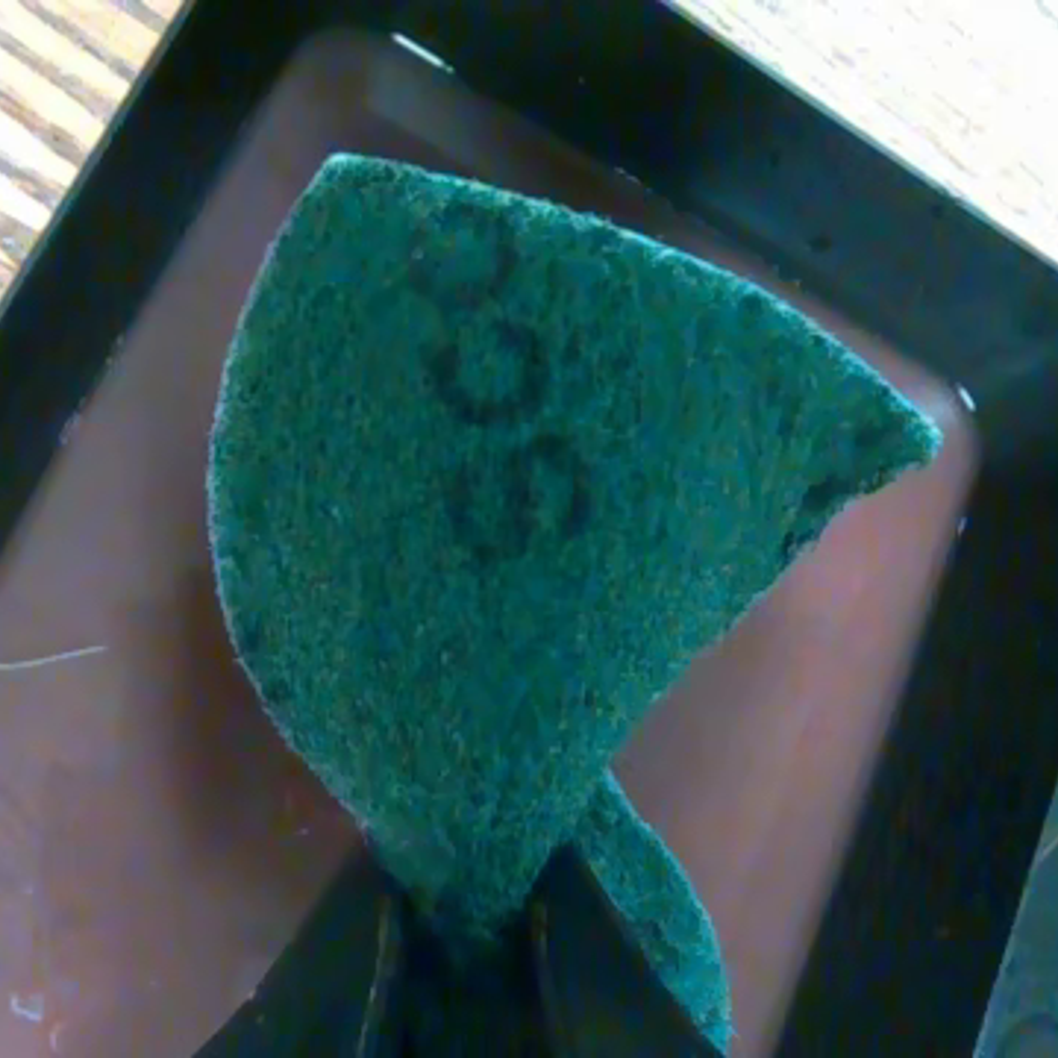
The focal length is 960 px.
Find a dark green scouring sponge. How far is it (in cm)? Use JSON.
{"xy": [551, 436], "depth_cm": 7.4}
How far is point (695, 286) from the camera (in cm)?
7.6
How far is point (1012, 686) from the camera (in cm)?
18.1
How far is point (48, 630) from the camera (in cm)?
16.4
